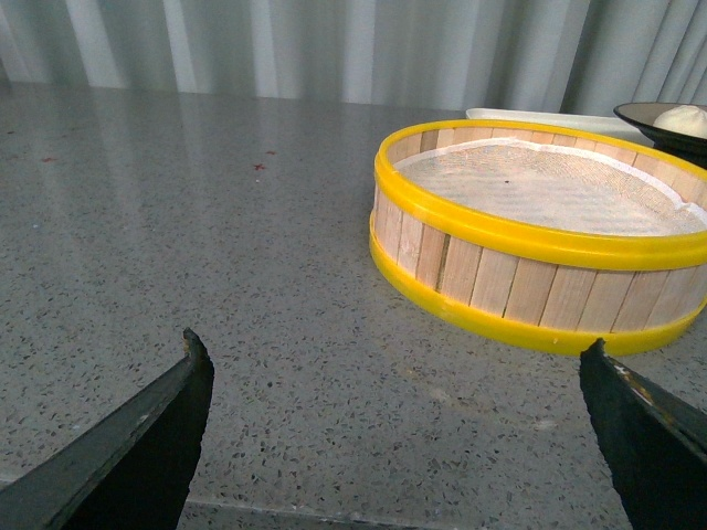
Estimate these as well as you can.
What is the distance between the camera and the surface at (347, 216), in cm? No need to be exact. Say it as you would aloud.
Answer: Thirty-five centimetres
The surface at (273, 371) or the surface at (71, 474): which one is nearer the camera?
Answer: The surface at (71, 474)
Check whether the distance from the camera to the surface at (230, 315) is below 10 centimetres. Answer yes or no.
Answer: No
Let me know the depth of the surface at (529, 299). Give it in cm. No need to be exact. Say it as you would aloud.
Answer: Twenty-one centimetres
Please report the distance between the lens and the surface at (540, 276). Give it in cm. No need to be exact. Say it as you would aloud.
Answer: Twenty centimetres
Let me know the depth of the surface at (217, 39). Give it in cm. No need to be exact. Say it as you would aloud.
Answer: Seventy centimetres
